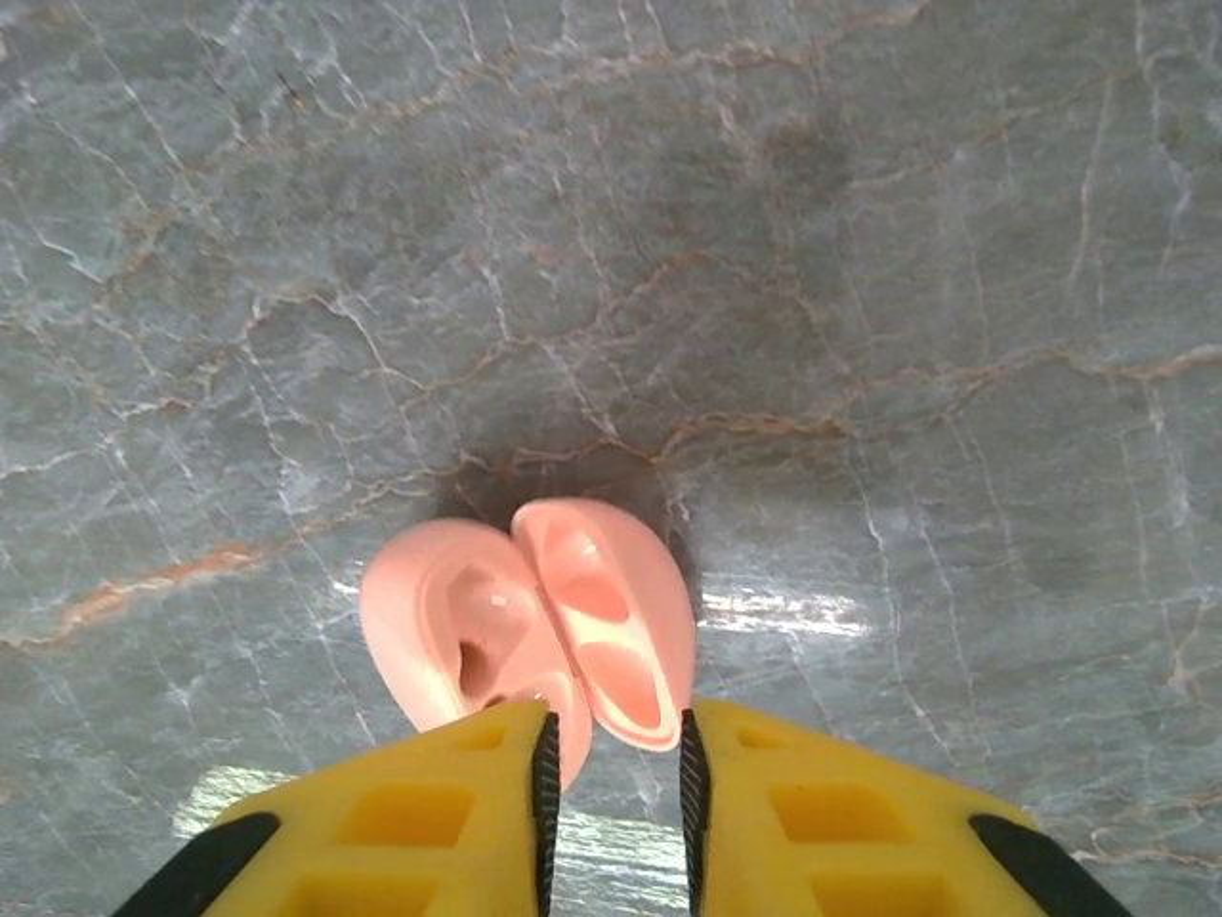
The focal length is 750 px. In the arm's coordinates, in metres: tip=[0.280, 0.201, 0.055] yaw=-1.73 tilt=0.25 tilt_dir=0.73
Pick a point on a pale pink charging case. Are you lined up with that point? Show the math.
Pale pink charging case: at (566, 610)
Spot straight below the gripper: (649, 641)
Offset right in the picture ~ -0.014 m
Offset up in the picture ~ 0.003 m
Picture right, in the arm's axes = (cos(yaw), sin(yaw)) = (cos(-1.73), sin(-1.73)) = (-0.159, -0.987)
Picture up, in the arm's axes = (-sin(yaw), cos(yaw)) = (0.987, -0.159)
Move = offset right * picture right + offset up * picture up = -0.014 * (-0.159, -0.987) + 0.003 * (0.987, -0.159) = (0.005, 0.013) m
Goal = tip + move = (0.280, 0.201) + (0.005, 0.013) = (0.285, 0.214) m
Distance to move = sqrt(0.005**2 + 0.013**2) = 0.014 m
Lined up (within 0.02 m)? 0.014 < 0.02, so yes
